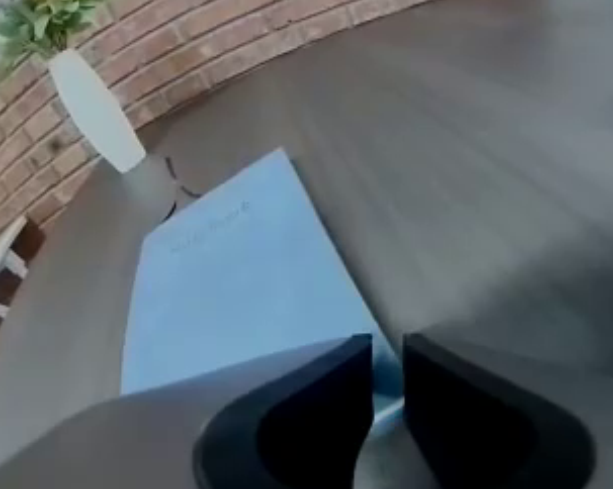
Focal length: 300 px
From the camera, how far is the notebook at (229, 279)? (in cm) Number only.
17.2
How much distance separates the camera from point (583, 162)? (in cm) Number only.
12.9
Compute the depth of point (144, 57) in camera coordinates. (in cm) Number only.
59.5
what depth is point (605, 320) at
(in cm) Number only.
8.4
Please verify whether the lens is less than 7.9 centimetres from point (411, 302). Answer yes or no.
No.
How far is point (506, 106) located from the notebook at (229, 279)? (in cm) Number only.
23.9
